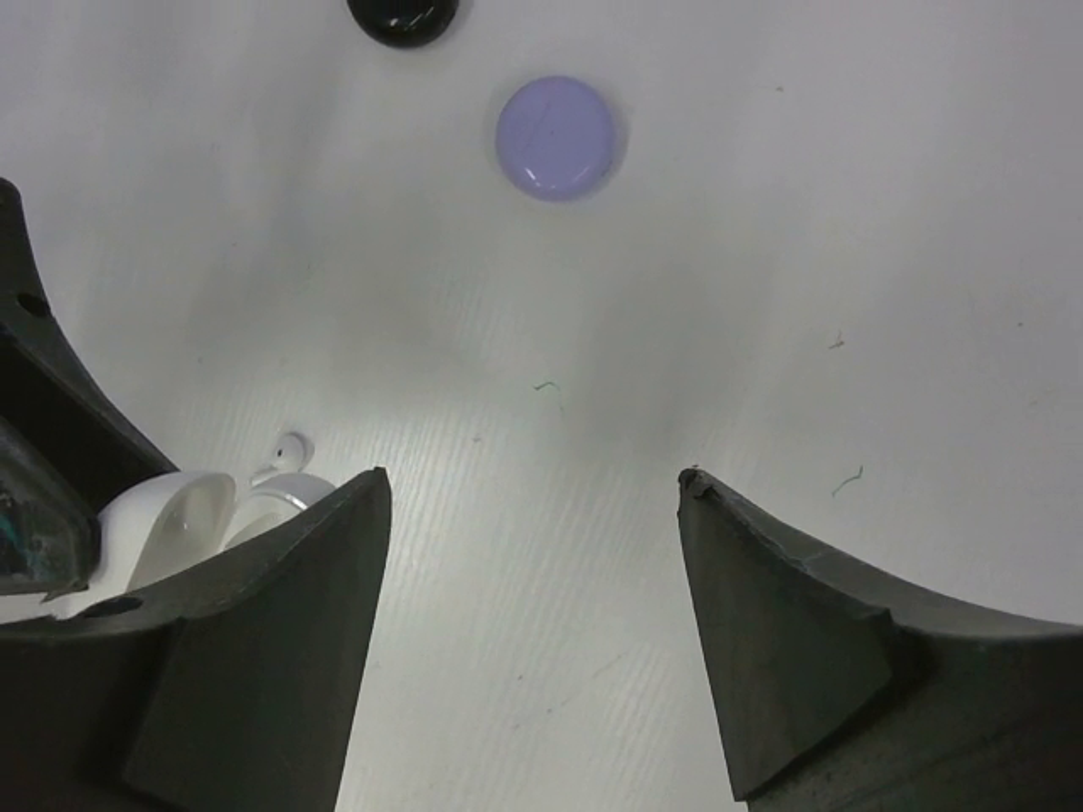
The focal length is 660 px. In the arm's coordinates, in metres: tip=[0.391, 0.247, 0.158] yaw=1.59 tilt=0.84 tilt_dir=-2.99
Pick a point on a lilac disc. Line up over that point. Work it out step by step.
Lilac disc: pixel (554, 131)
Spot straight below the gripper: (583, 428)
Gap right in the image ≈ -0.010 m
Gap up in the image ≈ 0.121 m
Image right, in the arm's axes = (cos(yaw), sin(yaw)) = (cos(1.59), sin(1.59)) = (-0.019, 1.000)
Image up, in the arm's axes = (-sin(yaw), cos(yaw)) = (-1.000, -0.019)
Move = gap right × image right + gap up × image up = -0.010 × (-0.019, 1.000) + 0.121 × (-1.000, -0.019) = (-0.121, -0.012) m
New position = tip + move = (0.391, 0.247) + (-0.121, -0.012) = (0.270, 0.235) m
Distance to move = √((-0.121)² + (-0.012)²) = 0.122 m
Already lined up (within 0.02 m)? 0.122 ≥ 0.02, so no
